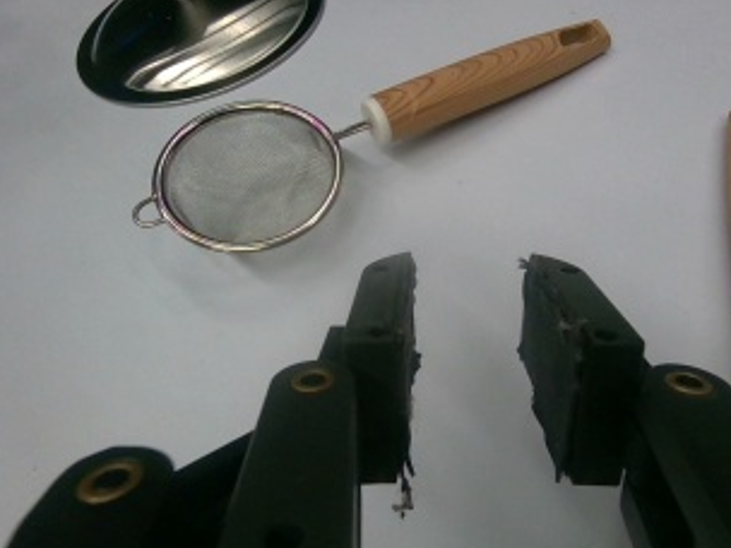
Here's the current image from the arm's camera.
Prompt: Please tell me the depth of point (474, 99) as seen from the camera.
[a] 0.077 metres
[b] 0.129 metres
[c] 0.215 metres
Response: [c]

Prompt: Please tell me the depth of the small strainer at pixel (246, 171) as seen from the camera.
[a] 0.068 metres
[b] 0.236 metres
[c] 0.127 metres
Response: [b]

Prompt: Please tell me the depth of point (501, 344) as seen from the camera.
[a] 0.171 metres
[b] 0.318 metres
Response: [a]

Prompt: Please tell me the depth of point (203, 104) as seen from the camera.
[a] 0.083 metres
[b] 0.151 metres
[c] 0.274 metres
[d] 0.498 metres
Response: [c]

